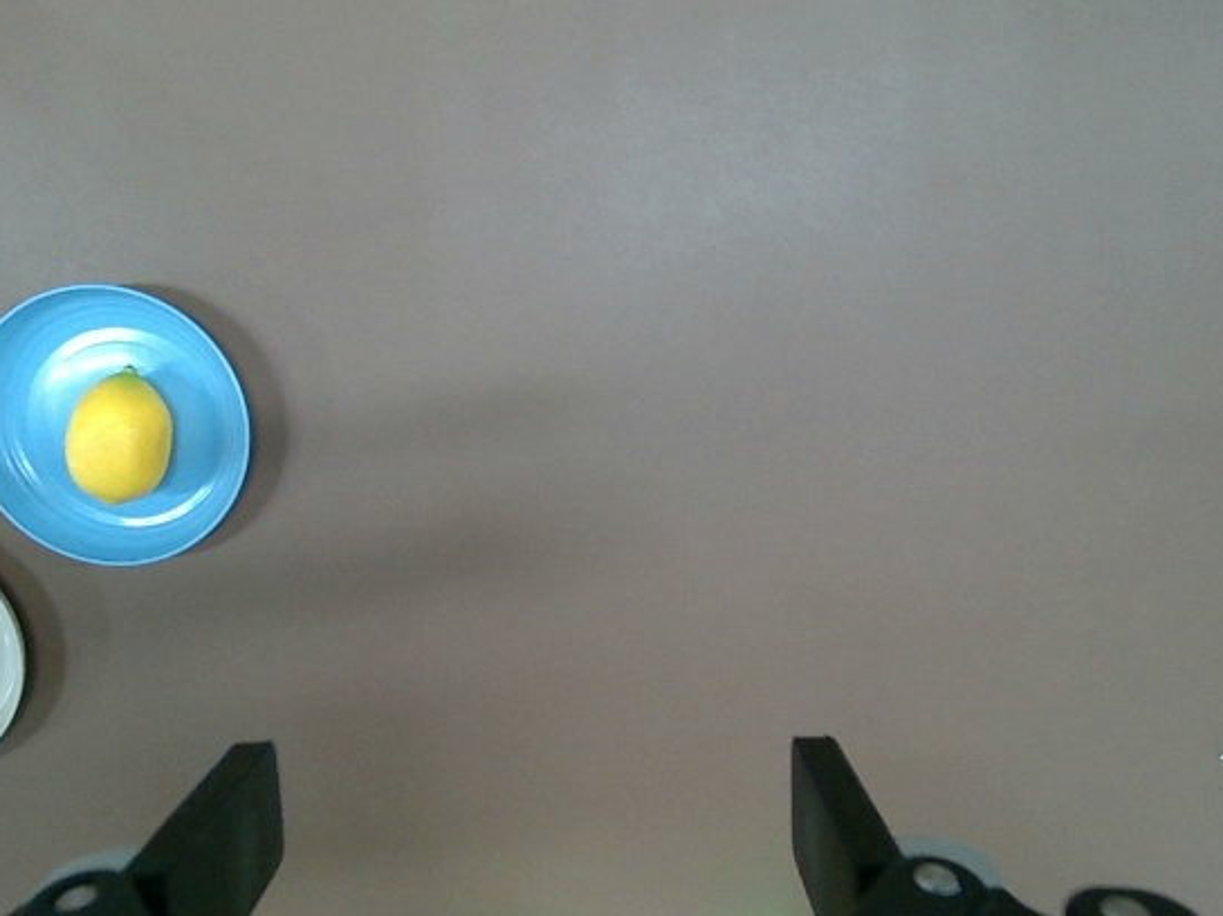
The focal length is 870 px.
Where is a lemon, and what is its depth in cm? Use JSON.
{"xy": [120, 438], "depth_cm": 55.8}
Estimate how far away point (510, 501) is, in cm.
63.0
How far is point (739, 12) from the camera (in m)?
0.571
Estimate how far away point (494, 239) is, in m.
0.597
